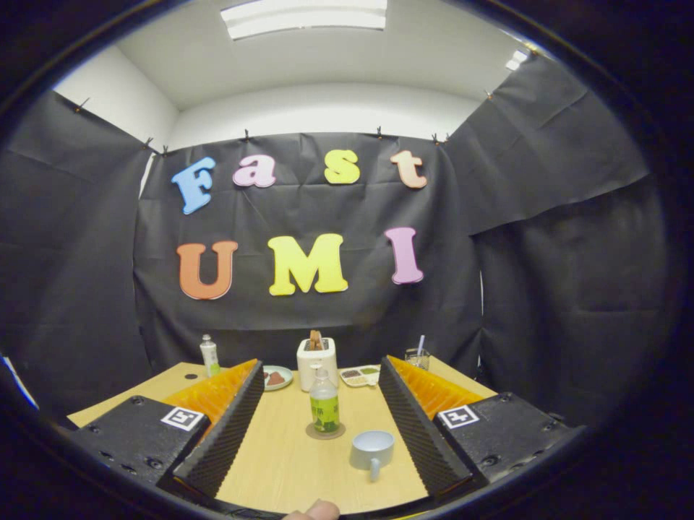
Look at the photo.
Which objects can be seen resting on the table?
The table holds two bottles, a toaster with bread in it, a light blue-grey mug, a plate with food, a divided dish and a clear container with a light-coloured stick in it.
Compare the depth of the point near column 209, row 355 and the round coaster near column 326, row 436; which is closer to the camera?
The round coaster.
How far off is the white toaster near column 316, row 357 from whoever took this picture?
614 mm.
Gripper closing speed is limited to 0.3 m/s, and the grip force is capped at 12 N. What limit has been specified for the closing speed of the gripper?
The closing speed of the gripper is limited to 0.3 m/s.
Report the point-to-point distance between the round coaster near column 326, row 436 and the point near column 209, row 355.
505 mm.
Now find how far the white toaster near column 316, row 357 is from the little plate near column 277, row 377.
229 mm.
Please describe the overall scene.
A light wooden table set with tableware, bottles and a toaster stands before black fabric hung around the room. Colourful letters on the fabric spell "Fast UMI", and two gripper jaws with orange and black parts extend in from either side. A bright ceiling light is visible above.
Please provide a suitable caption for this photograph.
A gripper's view of a breakfast-style tabletop in front of a black backdrop decorated with colourful letters.
